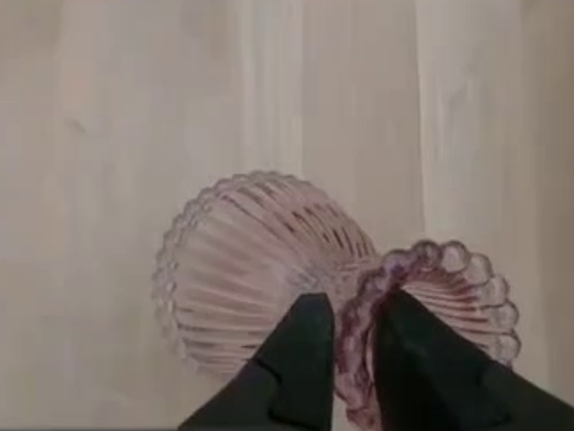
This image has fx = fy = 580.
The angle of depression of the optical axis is 77°.
